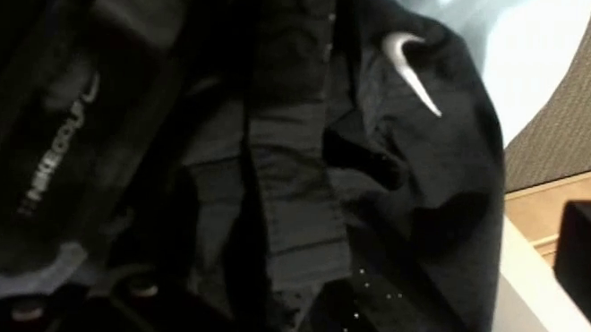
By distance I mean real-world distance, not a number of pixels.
Based on this photo, what's the distance between the spot at pixel (559,143) and the spot at pixel (360,233)? Roughly is fine. Write numbers in words.
one hundred seventy-seven centimetres
Give me the range from the camera to the spot at pixel (360,233). Roughly is fine. Write numbers in words.
eighteen centimetres
need distance the spot at pixel (548,219) to the spot at pixel (489,311)
Roughly is fine. Write numbers in words.
one hundred seventy-seven centimetres
